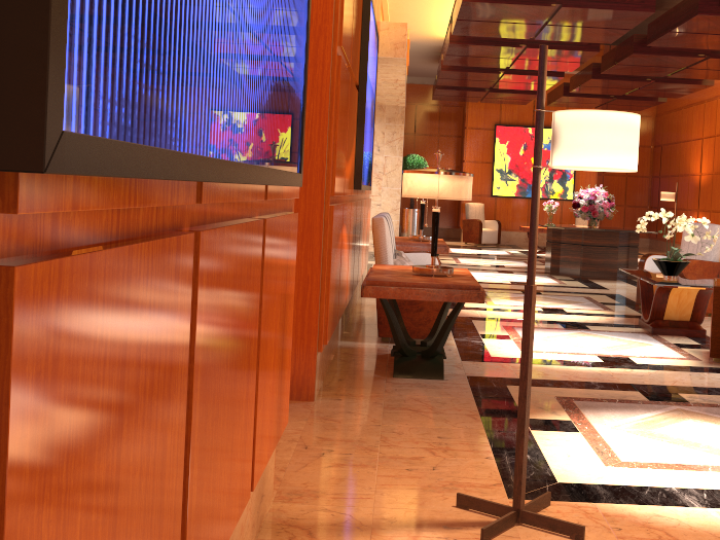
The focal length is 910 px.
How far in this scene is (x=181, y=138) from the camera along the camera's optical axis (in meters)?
1.30

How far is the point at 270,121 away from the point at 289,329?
3.95ft

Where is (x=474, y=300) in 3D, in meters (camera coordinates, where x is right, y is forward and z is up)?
(0.67, 5.31, -0.18)

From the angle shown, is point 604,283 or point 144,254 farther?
point 604,283

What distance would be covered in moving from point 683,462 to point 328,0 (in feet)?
9.38

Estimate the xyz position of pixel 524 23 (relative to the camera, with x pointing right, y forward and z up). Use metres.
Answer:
(2.02, 10.99, 3.05)

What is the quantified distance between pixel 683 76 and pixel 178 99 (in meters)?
14.7

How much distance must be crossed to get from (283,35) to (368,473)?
6.66 ft

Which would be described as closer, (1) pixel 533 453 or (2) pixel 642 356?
(1) pixel 533 453

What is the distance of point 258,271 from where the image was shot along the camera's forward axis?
7.93 ft

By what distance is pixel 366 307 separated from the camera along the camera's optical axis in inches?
350

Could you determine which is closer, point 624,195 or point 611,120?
point 611,120

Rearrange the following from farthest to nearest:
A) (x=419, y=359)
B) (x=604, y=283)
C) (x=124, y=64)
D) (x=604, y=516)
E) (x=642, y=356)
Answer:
(x=604, y=283) > (x=642, y=356) > (x=419, y=359) > (x=604, y=516) > (x=124, y=64)

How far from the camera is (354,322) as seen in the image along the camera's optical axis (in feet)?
25.7

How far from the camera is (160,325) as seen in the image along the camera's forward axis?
146cm

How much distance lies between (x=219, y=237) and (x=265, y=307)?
0.73 m

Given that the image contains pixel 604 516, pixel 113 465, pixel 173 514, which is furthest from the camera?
pixel 604 516

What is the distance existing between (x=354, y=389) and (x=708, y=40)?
27.4 ft

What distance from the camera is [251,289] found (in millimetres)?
2318

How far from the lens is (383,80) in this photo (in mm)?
13148

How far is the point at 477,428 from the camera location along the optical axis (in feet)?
14.6

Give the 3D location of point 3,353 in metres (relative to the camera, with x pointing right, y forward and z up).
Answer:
(-0.34, 0.91, -0.08)

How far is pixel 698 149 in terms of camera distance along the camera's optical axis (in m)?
19.8
